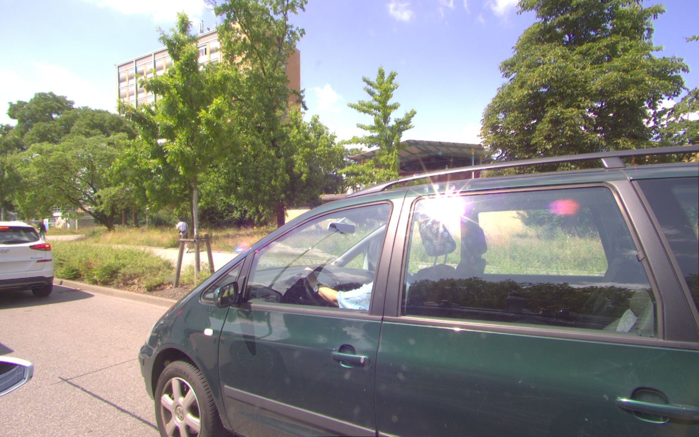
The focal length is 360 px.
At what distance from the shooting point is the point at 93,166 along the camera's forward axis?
1209 inches

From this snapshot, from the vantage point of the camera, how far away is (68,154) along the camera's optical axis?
26.6 meters

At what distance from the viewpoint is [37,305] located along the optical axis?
22.8 ft

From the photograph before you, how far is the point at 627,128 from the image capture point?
488 inches

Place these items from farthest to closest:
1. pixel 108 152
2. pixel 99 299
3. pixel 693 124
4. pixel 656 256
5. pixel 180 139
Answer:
1. pixel 108 152
2. pixel 693 124
3. pixel 99 299
4. pixel 180 139
5. pixel 656 256

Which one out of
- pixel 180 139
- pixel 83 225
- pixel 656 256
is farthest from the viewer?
pixel 83 225

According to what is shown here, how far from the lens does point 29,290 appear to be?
858 cm

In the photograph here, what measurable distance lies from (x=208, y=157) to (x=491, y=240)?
7821 millimetres

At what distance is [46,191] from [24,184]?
14.7 metres

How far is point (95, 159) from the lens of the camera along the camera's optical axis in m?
29.2

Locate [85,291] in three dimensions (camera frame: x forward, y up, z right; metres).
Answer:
(8.43, -1.51, -6.24)

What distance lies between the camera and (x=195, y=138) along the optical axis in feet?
26.5

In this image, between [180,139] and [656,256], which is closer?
[656,256]

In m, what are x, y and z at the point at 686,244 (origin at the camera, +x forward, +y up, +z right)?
(1.19, -0.06, 1.12)

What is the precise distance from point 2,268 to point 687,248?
32.0 ft

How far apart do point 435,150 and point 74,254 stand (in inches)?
1711

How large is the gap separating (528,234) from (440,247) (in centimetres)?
40

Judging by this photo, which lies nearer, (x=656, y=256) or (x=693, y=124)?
(x=656, y=256)

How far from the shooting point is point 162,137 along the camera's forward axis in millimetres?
7334

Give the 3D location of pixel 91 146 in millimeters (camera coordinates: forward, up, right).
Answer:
(26983, 5685, -19485)

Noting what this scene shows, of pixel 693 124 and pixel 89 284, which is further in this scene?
pixel 693 124

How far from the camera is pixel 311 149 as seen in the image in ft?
60.4

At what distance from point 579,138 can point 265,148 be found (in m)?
10.3
